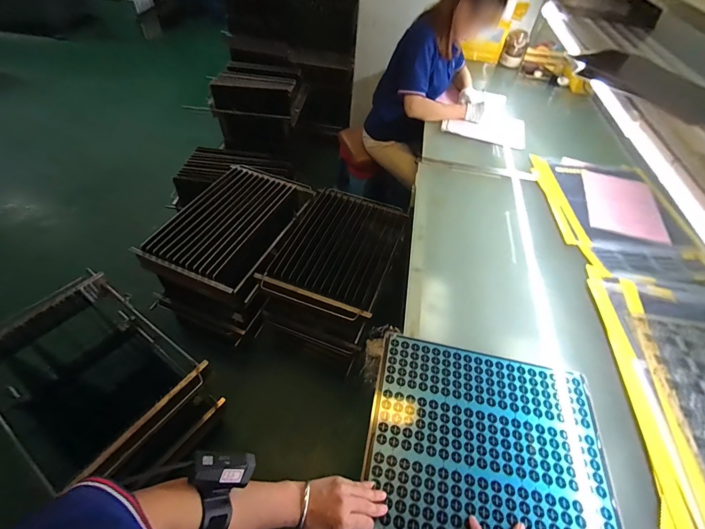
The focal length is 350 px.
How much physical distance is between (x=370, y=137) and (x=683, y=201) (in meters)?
1.241

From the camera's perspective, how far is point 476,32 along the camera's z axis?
1354 mm

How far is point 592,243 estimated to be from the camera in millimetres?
961

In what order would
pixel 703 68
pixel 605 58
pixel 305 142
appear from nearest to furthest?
pixel 703 68 < pixel 605 58 < pixel 305 142

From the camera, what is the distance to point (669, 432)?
640 mm

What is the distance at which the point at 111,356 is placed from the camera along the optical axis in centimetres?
132.4

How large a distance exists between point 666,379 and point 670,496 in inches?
9.29

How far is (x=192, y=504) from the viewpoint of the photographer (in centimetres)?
36.8

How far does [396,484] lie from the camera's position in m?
0.560

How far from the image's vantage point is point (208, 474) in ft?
1.263

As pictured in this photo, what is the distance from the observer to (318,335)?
1.431 meters

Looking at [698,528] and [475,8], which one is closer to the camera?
[698,528]

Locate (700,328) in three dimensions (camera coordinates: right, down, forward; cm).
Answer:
(80.8, 14.8, 80.3)

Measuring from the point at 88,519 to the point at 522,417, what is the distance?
0.649 metres

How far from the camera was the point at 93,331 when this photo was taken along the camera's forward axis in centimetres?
125.1

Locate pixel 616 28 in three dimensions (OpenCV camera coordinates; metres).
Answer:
(1.098, -0.984, 1.441)

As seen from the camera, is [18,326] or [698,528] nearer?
[698,528]

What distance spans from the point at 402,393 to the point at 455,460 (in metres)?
0.139

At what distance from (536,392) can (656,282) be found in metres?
0.531

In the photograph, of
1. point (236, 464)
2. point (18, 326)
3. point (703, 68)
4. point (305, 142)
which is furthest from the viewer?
point (305, 142)

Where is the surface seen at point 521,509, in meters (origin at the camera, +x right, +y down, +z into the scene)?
(0.268, 0.390, 0.550)

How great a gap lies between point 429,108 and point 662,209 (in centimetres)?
87.4

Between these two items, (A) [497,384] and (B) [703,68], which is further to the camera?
(B) [703,68]
